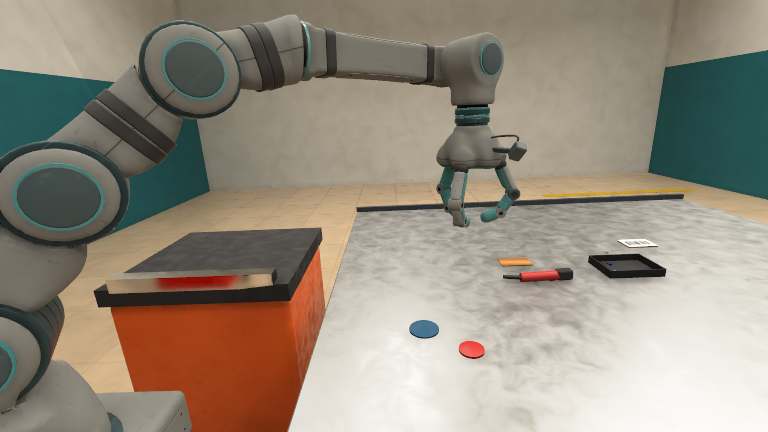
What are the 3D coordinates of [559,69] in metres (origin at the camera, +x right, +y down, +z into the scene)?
(3.084, -2.574, 6.243)

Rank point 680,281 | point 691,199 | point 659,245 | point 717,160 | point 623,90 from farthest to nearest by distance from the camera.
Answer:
point 623,90 → point 717,160 → point 691,199 → point 659,245 → point 680,281

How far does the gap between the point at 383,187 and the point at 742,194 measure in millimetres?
5214

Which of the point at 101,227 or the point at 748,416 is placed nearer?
the point at 101,227

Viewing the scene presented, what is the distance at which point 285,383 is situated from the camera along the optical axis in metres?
1.028

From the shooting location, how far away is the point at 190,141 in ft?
20.738

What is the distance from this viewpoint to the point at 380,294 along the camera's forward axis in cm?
101.6

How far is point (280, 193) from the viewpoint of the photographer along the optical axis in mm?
6404

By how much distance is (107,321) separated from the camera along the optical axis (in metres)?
2.463

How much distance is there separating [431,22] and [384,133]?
6.609 feet

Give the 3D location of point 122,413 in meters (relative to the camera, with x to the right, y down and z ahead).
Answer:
(-0.370, 0.279, 0.503)

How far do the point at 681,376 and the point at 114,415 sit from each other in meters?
0.947

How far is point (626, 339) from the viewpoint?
0.773 metres

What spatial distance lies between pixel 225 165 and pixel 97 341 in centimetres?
502.6

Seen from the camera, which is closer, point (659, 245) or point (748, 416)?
point (748, 416)

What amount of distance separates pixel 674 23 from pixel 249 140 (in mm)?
7650

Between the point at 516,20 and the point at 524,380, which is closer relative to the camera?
the point at 524,380

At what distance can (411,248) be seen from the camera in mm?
1348

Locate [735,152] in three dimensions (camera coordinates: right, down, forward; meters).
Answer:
(4.952, -0.895, 5.005)

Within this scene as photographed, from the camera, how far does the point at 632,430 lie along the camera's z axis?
1.832 ft

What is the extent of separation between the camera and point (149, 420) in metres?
0.489

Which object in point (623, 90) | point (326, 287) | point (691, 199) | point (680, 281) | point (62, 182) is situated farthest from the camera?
point (623, 90)

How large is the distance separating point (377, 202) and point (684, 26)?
5.762 metres
